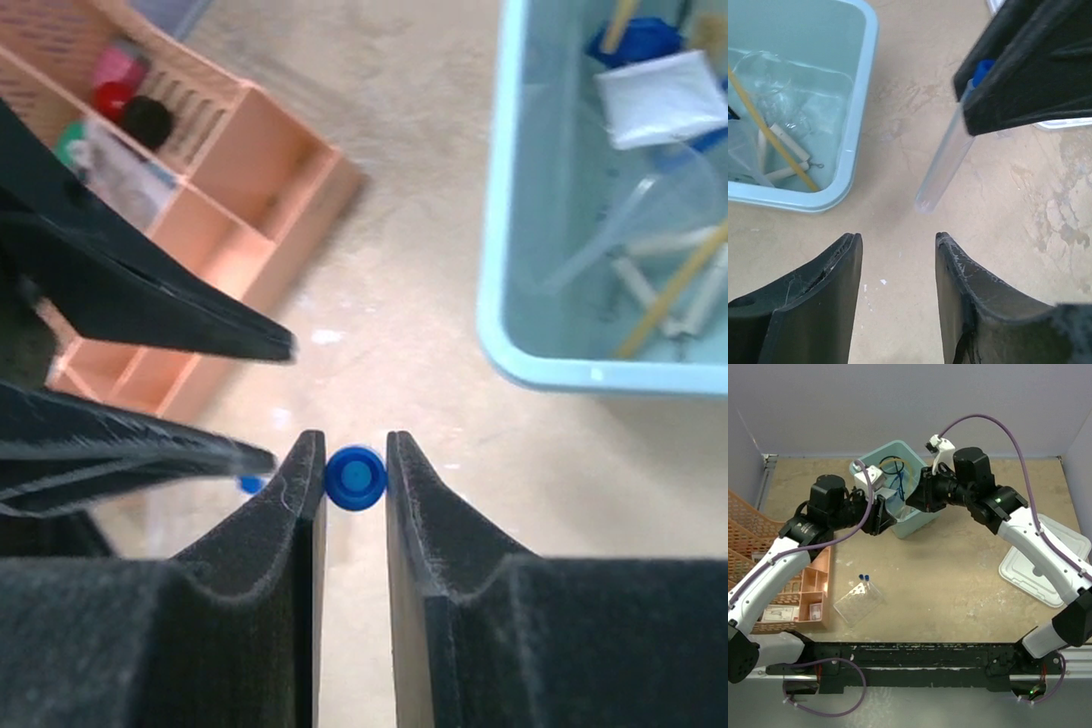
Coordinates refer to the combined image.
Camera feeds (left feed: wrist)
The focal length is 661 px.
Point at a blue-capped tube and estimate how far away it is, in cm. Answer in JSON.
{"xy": [355, 476], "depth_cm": 13.4}
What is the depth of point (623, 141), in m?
0.353
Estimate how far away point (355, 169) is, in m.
0.493
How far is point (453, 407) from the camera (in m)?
0.445
